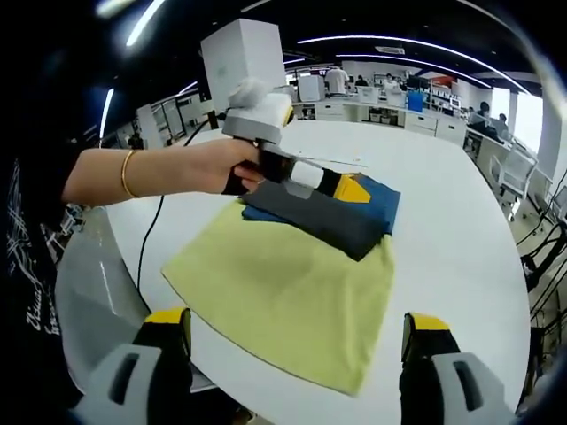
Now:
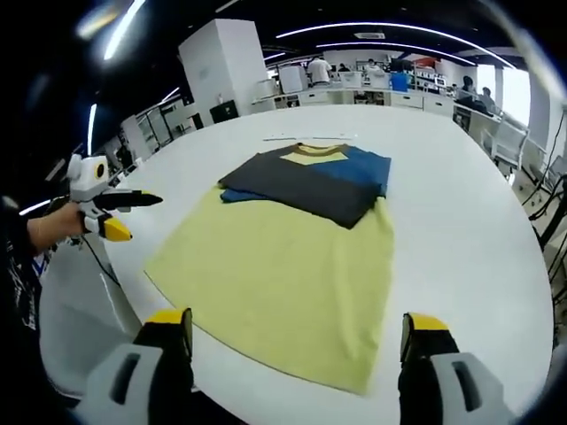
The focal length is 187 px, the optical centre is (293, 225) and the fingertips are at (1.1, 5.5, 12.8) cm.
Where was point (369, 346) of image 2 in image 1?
[364, 358]
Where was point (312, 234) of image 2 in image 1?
[324, 261]
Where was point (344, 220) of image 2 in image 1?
[353, 252]
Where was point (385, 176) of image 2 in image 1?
[394, 212]
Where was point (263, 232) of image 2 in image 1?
[282, 255]
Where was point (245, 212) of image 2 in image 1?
[264, 231]
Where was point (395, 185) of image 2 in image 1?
[401, 221]
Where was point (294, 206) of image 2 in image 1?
[310, 233]
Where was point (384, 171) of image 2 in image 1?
[393, 206]
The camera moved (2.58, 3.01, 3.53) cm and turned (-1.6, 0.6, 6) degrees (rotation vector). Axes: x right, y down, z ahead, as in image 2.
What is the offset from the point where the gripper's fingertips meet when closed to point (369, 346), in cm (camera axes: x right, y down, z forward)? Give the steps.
In image 1: (364, 358)
Lens distortion: too large to triangulate
Estimated depth ≈ 13.1 cm
Right of the camera ≈ 6.8 cm
Down from the camera ≈ 10.7 cm
From the fingertips = (right, down, depth) − fingertips = (6.8, 10.7, 13.1) − (1.1, 5.5, 12.8) = (5.7, 5.2, 0.3) cm
If I closed now, would that point be between the fingertips? no
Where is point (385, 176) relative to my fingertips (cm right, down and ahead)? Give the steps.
In image 1: (394, 212)
Lens distortion: too large to triangulate
Estimated depth ≈ 27.8 cm
Right of the camera ≈ 15.5 cm
Down from the camera ≈ -8.3 cm
From the fingertips = (right, down, depth) − fingertips = (15.5, -8.3, 27.8) − (1.1, 5.5, 12.8) = (14.4, -13.8, 15.0) cm
If I closed now, would that point be between the fingertips? no
